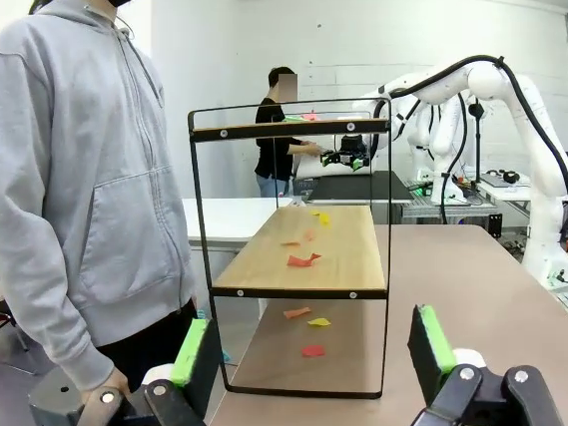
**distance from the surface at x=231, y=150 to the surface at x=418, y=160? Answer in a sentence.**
Going straight from the surface at x=231, y=150 to the surface at x=418, y=160 covers 1.66 m.

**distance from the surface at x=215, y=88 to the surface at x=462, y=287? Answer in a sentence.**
Going straight from the surface at x=215, y=88 to the surface at x=462, y=287 covers 2.70 m.

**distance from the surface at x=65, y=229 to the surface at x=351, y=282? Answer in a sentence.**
Going straight from the surface at x=65, y=229 to the surface at x=351, y=282 covers 0.39 m.

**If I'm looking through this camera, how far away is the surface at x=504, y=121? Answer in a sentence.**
The range from the camera to the surface at x=504, y=121 is 3.25 m.

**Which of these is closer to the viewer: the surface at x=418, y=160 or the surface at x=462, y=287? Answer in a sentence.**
Looking at the surface at x=418, y=160 and the surface at x=462, y=287, what sits nearer the lens is the surface at x=462, y=287.

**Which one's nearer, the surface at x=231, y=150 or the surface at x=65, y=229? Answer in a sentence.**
Out of the surface at x=231, y=150 and the surface at x=65, y=229, closest to the camera is the surface at x=65, y=229.

